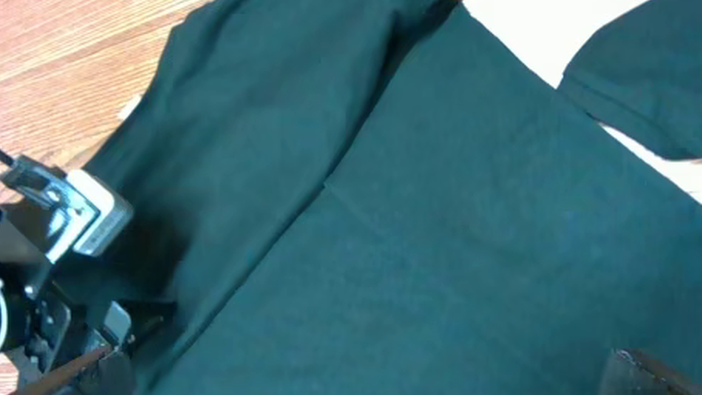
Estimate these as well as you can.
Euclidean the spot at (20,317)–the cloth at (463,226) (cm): 28.4
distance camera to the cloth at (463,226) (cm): 32.5
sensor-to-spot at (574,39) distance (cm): 31.1
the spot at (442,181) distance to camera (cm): 33.4
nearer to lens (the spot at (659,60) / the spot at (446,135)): spot at (659,60)
